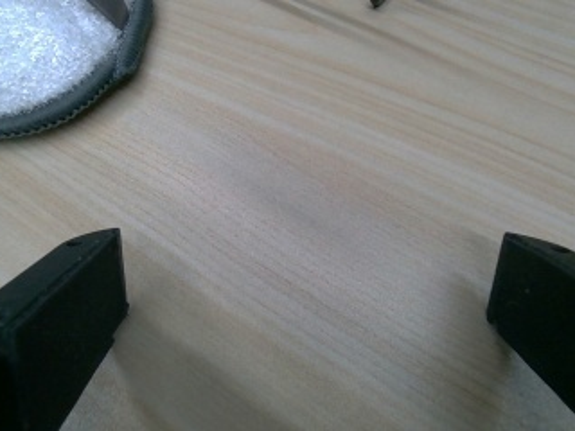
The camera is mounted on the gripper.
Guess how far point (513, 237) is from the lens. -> ~8.1 cm.
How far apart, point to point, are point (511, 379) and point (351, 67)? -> ~10.6 cm.
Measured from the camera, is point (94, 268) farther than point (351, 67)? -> No.
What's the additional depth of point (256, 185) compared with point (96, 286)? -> ~4.6 cm.
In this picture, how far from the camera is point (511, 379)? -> ~9.5 cm.
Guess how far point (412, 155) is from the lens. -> ~12.3 cm.
